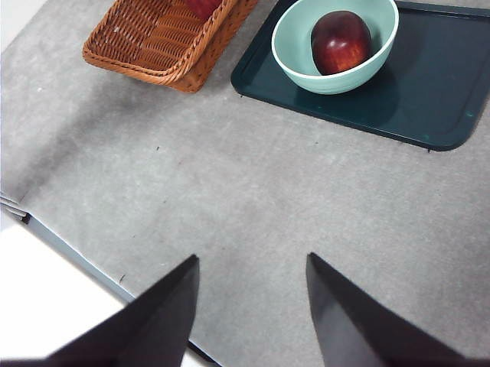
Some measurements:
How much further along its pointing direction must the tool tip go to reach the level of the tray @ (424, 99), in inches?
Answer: around 9 in
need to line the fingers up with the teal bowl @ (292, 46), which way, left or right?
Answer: right
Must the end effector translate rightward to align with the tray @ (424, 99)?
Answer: yes
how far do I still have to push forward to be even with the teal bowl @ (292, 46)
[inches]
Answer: around 12 in
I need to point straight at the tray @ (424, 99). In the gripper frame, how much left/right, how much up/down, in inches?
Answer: right: 6 in and up: 1 in
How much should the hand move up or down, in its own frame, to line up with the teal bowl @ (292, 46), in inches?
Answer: up: 3 in
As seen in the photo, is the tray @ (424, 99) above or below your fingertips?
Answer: above
